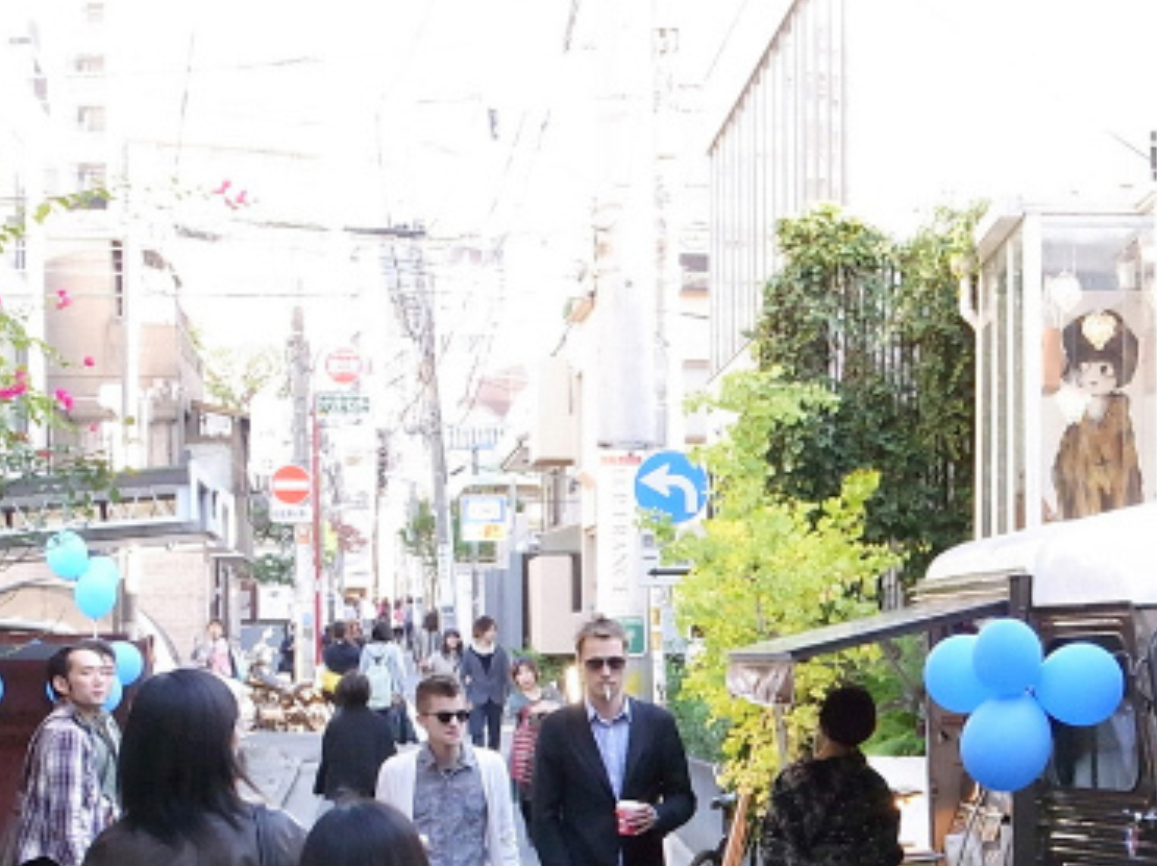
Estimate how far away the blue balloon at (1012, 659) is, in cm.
928.9
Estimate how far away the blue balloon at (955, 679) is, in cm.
964.8
